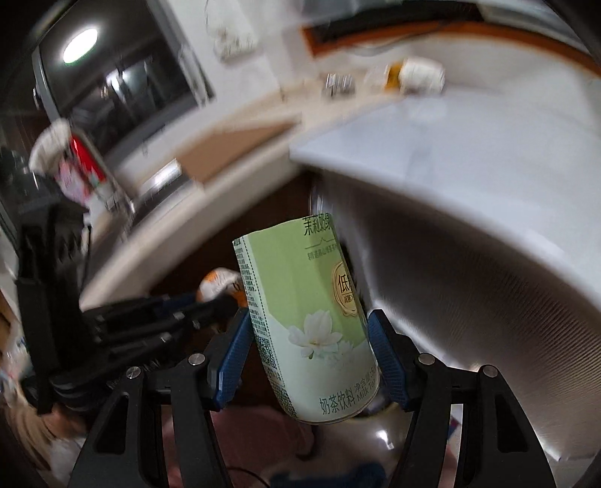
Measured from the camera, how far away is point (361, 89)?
14.85 inches

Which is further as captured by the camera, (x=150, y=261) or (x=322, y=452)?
(x=322, y=452)

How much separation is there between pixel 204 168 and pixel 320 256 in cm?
24.4

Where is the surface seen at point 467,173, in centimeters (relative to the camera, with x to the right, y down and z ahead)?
(10.7, -5.4, 12.2)

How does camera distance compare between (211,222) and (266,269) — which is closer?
(266,269)

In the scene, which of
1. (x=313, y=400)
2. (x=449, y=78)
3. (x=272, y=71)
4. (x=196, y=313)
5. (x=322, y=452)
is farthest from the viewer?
(x=272, y=71)

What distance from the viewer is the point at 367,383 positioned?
95mm

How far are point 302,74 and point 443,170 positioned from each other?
67.7cm

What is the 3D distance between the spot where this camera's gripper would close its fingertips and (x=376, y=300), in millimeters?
298

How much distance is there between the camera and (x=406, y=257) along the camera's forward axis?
0.238 metres

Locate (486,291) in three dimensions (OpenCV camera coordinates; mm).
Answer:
(149, 31, 151)

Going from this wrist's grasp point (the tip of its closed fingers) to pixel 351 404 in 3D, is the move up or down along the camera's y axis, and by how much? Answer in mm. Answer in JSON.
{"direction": "down", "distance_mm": 31}

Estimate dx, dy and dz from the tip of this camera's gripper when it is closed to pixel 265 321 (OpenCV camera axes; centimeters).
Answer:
(-1.9, -0.8, -3.2)

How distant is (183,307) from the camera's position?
0.120 meters

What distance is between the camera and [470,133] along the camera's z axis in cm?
15.3

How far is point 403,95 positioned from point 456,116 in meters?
0.137

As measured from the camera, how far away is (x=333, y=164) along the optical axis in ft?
0.618

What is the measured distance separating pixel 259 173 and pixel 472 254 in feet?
0.749

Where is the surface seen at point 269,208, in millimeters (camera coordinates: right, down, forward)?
(-48, -58, 292)

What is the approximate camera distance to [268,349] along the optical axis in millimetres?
97

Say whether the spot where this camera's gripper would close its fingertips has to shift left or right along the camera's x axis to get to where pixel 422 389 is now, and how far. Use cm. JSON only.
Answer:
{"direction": "right", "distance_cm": 3.6}

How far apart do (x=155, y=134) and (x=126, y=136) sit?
174mm

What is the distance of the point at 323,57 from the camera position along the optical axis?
0.523 m

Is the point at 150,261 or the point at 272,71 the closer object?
the point at 150,261

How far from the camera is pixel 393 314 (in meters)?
0.366

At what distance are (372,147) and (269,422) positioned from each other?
0.575m

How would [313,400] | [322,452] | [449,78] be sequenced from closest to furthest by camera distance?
[313,400] → [449,78] → [322,452]
